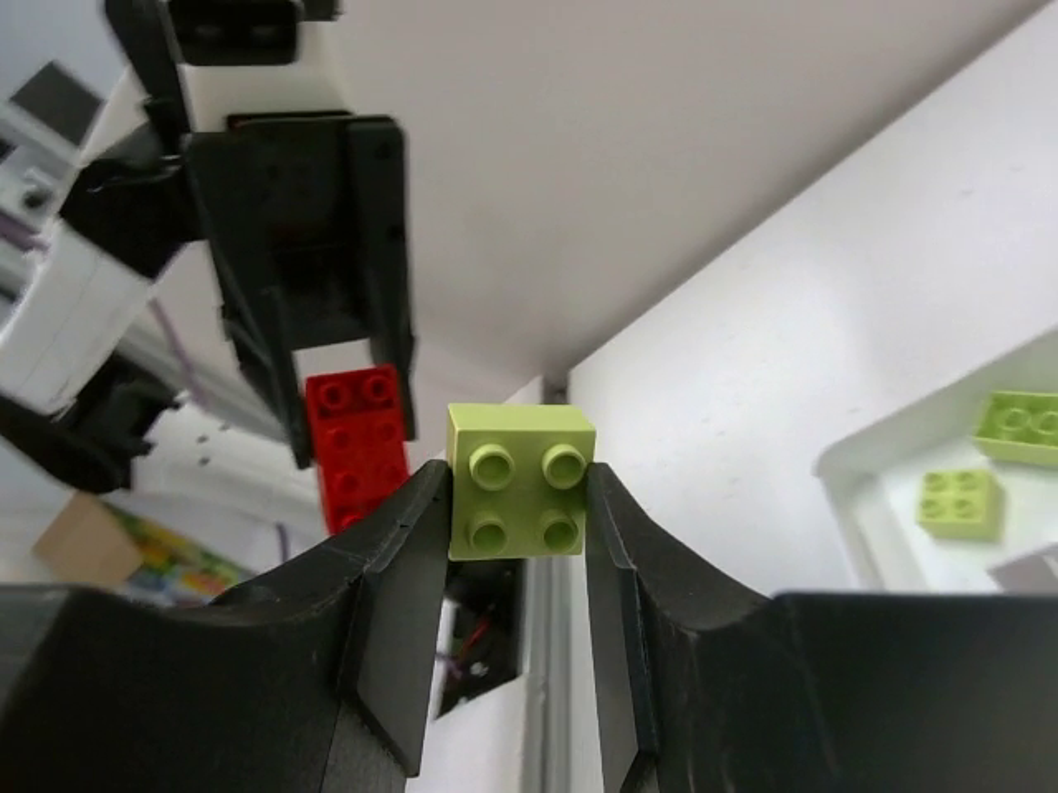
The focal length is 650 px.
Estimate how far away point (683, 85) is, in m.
0.608
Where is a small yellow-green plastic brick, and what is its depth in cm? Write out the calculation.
Pixel: (519, 458)
Edges: (521, 405), (521, 557)
Apparent size = 557 - 405 = 152 px
Actual size: about 3.5 cm
Depth = focal length * actual size / apparent size = 650 * 3.5 / 152 = 15.0 cm
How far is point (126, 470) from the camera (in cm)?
48.7
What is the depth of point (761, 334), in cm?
56.7
